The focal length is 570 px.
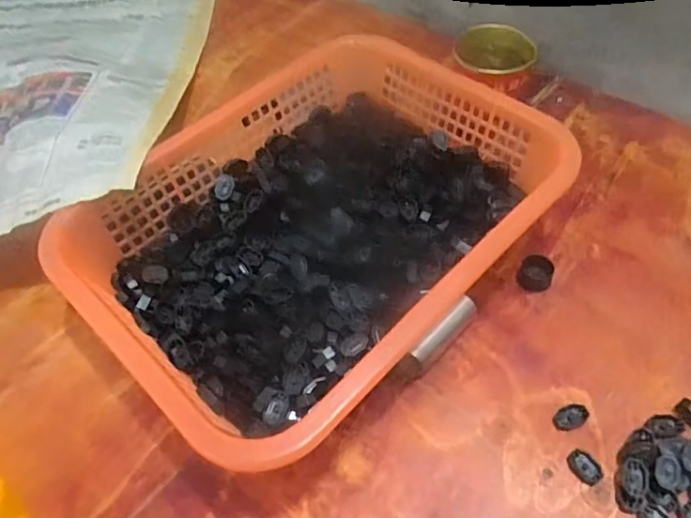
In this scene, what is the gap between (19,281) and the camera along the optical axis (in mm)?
463

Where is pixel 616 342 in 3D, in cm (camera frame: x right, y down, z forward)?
(19.7, 6.0, 41.1)

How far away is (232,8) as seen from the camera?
70.7 cm

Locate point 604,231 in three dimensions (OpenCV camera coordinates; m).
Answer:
(0.216, -0.023, 0.473)

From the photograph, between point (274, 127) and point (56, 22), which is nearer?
point (274, 127)

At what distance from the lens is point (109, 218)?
0.420m

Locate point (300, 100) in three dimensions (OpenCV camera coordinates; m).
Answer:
(-0.040, -0.140, 0.502)

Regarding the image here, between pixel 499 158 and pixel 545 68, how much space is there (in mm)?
192

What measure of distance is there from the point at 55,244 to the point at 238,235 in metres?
0.128

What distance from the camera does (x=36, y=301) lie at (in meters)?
0.464

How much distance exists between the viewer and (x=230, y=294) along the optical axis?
419 millimetres

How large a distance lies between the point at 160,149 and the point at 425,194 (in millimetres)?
208

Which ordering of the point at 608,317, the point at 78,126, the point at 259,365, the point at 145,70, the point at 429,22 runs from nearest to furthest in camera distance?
1. the point at 259,365
2. the point at 608,317
3. the point at 78,126
4. the point at 145,70
5. the point at 429,22

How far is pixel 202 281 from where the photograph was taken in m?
0.425

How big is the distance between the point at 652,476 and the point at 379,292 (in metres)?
0.206

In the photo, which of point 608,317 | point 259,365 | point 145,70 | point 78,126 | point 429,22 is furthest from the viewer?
point 429,22

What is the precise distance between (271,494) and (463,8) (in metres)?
0.532

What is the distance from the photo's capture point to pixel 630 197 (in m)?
0.491

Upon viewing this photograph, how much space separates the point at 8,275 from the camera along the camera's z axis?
17.82 inches

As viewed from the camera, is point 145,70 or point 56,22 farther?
point 56,22

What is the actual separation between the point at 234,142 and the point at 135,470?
26.0 cm

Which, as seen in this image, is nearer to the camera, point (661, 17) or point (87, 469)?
point (87, 469)

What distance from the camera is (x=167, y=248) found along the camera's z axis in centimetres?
44.5
